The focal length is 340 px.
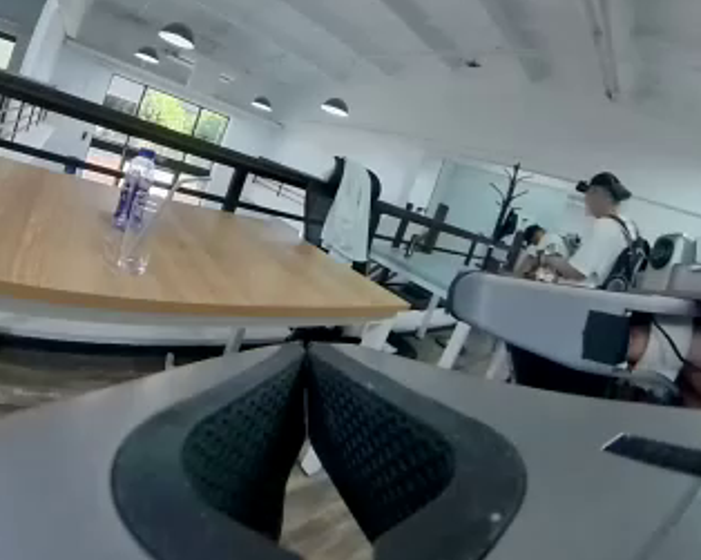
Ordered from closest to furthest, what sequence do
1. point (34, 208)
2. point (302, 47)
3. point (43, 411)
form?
point (43, 411) < point (34, 208) < point (302, 47)

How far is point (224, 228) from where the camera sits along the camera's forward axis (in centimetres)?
111.9

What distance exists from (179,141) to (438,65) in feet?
18.878

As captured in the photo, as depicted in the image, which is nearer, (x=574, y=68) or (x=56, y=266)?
(x=56, y=266)

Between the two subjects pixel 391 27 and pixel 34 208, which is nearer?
pixel 34 208

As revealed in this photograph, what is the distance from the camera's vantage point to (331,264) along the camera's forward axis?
49.70 inches

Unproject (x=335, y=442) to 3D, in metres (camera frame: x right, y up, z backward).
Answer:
(-0.004, -0.051, -0.105)

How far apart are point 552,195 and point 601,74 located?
6.046 feet

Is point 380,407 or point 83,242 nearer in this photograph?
point 380,407

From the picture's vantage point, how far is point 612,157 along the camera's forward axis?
13.259ft

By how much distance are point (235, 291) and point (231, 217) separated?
2.322 feet

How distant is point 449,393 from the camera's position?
88 millimetres

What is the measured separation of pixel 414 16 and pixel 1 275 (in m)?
5.388

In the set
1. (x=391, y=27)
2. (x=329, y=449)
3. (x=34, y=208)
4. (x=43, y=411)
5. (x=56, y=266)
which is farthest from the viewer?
(x=391, y=27)

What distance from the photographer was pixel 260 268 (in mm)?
906

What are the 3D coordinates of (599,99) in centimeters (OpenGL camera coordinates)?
(379.0, 237.9, -399.7)

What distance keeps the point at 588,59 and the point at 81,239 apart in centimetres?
538.5

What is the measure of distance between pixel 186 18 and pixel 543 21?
250.34 inches

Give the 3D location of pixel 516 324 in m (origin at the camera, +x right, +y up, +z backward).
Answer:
(0.071, -0.021, -0.145)

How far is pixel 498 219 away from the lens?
10.147 ft

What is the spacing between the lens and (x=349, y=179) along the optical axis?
1.589 m

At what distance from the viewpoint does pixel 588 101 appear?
4095 mm

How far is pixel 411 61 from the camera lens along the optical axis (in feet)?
17.356
